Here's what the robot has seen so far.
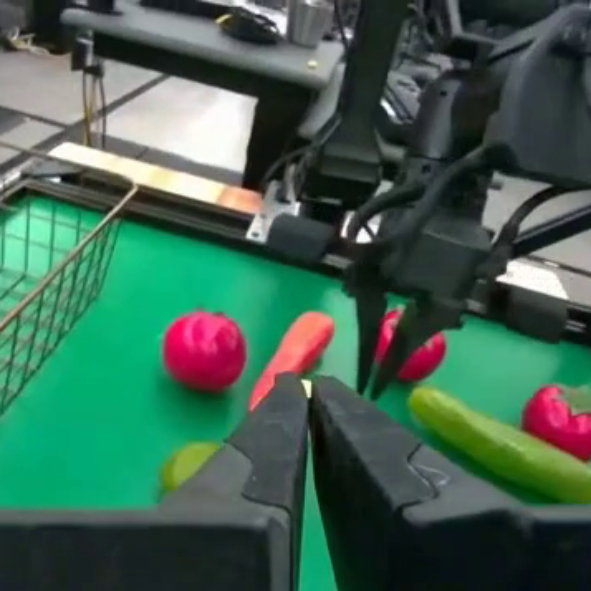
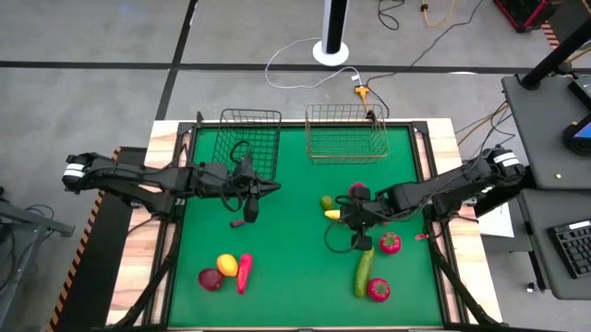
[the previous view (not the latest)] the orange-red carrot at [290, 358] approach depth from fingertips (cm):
33
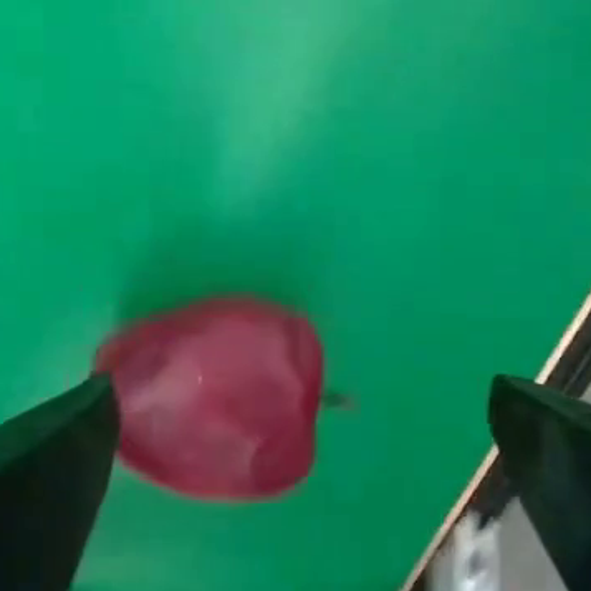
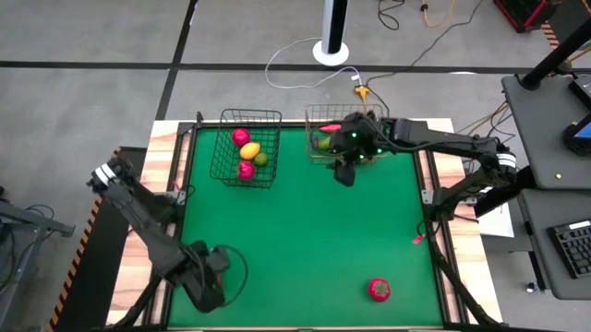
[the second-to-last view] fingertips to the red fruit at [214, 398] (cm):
2 left, 1 down, 2 forward
